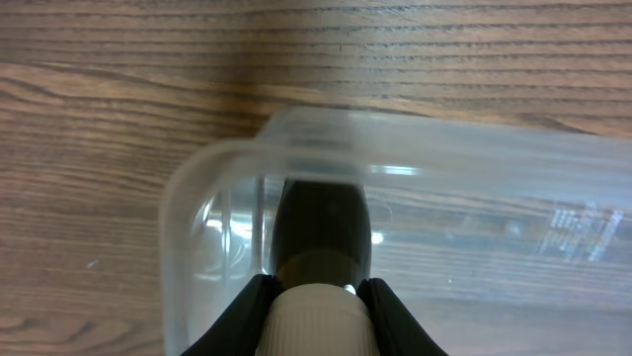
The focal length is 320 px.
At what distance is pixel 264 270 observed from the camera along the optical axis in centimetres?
19.4

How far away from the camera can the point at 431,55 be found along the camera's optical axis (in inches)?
5.91

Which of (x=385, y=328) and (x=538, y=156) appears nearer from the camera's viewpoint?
(x=385, y=328)

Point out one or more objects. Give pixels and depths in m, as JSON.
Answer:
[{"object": "white ribbed cap", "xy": [318, 311], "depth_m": 0.071}, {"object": "container", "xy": [474, 188], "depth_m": 0.178}]

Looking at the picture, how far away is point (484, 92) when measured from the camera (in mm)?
157

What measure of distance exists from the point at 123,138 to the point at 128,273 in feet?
0.285

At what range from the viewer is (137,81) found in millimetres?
152

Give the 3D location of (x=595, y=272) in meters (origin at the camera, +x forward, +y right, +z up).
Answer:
(0.203, 0.179, -0.060)

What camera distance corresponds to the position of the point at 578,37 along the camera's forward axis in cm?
14.8

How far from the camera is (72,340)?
0.217m

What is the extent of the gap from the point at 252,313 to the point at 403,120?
12.2 centimetres

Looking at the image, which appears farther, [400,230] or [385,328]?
[400,230]

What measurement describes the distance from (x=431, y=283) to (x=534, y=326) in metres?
0.089

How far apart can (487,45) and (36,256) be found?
0.899ft

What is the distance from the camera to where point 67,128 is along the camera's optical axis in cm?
16.0

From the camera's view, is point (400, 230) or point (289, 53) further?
point (400, 230)

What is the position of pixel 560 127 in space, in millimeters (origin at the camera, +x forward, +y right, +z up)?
(165, 127, 27)

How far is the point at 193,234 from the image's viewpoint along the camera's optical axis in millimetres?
184
